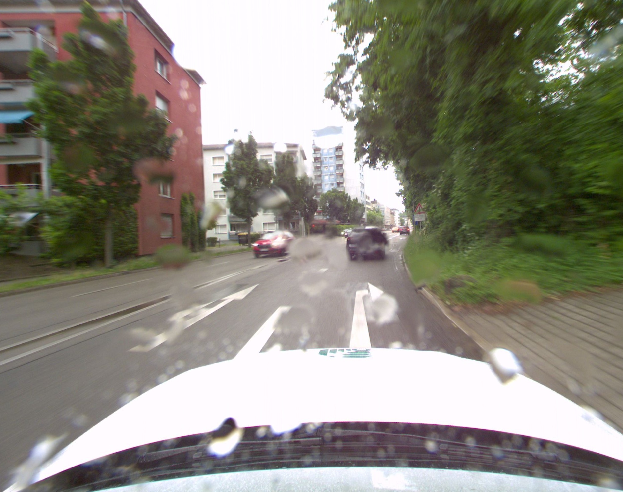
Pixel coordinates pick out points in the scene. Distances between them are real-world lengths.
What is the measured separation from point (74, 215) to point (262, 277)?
11.3 meters

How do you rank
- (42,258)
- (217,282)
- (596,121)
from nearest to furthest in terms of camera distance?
(596,121), (217,282), (42,258)

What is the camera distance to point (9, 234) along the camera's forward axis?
1547cm

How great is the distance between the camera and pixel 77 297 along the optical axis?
9.20m

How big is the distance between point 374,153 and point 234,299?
7.82 metres

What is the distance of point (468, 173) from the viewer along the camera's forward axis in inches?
322

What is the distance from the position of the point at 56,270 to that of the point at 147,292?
32.6 ft

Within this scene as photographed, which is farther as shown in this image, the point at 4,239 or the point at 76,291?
the point at 4,239

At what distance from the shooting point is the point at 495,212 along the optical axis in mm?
6429

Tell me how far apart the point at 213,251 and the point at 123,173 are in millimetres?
12070

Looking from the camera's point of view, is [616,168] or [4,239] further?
[4,239]

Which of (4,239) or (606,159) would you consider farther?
(4,239)

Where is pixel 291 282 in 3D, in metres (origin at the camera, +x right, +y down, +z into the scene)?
(-0.52, 1.01, 9.19)

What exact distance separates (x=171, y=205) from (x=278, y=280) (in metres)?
17.1

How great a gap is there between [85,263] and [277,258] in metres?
9.45

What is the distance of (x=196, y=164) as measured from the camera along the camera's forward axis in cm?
2834

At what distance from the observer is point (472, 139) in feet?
23.0

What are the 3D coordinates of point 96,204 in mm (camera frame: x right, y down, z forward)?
(-8912, -1774, 14263)

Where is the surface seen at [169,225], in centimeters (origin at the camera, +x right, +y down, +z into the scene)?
(-1005, -150, 2396)

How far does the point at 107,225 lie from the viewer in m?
15.3

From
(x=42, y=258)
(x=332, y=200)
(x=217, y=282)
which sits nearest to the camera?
(x=217, y=282)

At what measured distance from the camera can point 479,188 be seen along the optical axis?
7935 mm

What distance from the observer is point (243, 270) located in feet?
41.9
